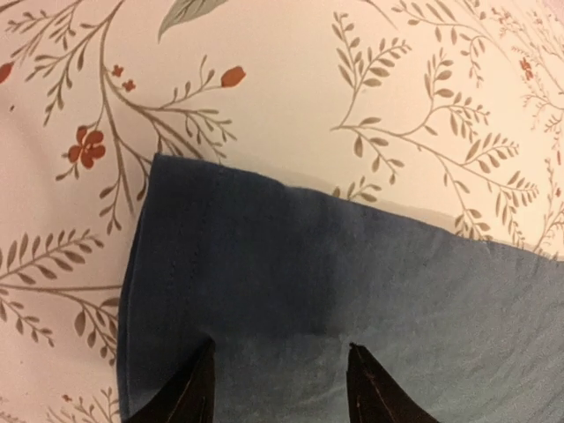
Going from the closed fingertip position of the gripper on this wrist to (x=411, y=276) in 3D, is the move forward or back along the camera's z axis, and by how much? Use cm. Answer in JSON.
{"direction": "forward", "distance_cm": 1.9}

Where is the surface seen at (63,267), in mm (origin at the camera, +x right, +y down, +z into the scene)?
(-71, 20, 80)

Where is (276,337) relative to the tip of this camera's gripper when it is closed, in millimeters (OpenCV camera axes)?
(-1, -5, 7)

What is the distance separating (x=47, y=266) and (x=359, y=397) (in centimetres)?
10.8

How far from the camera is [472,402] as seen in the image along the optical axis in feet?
0.469

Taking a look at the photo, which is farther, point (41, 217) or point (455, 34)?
point (455, 34)

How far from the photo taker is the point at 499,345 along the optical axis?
141 millimetres

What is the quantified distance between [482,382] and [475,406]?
0.025 meters

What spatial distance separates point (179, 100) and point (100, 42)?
0.035 m

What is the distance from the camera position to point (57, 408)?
82mm

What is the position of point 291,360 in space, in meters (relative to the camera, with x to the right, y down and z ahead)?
(0.004, 0.058, 0.103)

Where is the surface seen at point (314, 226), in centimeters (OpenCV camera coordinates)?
(1.1, 0.6, 9.9)

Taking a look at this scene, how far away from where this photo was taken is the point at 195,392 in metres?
0.069

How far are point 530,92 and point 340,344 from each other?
0.578 ft

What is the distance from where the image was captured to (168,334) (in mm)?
90

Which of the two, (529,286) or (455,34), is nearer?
(455,34)

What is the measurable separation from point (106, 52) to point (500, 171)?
0.574ft

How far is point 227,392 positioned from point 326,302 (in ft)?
0.170

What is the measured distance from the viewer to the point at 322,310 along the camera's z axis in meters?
0.104

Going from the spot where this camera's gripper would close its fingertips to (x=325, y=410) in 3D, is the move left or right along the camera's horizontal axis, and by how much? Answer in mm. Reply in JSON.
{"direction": "right", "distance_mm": 20}

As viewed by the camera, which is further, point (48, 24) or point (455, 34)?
point (455, 34)

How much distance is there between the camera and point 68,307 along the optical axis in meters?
0.082

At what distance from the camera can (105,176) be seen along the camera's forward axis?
3.21 inches

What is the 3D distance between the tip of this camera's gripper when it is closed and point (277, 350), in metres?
0.008

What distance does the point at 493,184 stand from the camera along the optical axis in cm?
12.1

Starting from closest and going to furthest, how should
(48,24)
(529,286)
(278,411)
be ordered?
(48,24), (278,411), (529,286)

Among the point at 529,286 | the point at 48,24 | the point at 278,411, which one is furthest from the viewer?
the point at 529,286
